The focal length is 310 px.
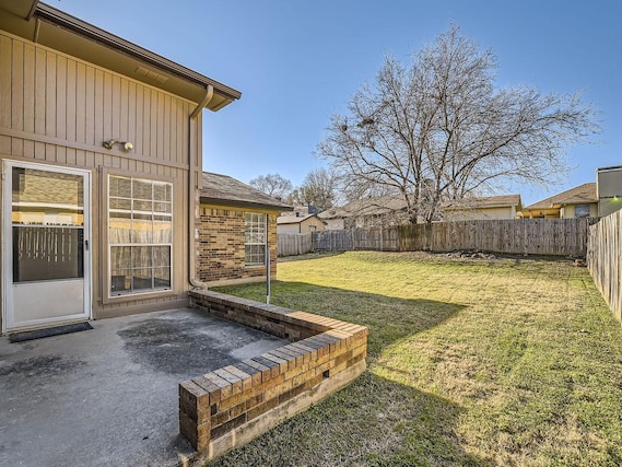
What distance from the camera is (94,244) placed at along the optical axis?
4643 mm

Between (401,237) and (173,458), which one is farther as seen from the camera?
(401,237)

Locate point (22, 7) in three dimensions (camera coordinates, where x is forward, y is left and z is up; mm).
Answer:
(3600, 3237, 2544)

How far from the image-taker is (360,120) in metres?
15.6

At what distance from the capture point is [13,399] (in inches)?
96.8

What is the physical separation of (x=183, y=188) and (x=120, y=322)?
2.39 m

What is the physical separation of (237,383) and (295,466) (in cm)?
60

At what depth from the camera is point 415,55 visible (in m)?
14.3

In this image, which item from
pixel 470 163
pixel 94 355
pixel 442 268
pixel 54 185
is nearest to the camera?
pixel 94 355

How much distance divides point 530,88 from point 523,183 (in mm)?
4039

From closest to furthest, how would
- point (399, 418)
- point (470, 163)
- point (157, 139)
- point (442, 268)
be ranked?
point (399, 418) → point (157, 139) → point (442, 268) → point (470, 163)

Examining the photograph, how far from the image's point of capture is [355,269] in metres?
12.7

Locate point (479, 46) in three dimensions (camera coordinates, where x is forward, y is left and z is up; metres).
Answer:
(13.41, -7.35, 8.15)

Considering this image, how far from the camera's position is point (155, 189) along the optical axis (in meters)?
5.36

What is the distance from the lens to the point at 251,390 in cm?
212

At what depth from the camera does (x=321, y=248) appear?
20.9m

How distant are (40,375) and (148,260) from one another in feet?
8.33

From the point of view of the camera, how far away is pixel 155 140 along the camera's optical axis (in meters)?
5.34

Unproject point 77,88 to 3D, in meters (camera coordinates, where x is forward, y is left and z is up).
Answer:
(4.55, 3.33, 2.08)

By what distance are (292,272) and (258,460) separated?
33.1 ft

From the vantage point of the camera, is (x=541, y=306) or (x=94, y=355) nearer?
(x=94, y=355)

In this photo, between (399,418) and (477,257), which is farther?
(477,257)

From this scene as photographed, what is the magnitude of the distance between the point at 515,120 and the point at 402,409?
49.5 ft
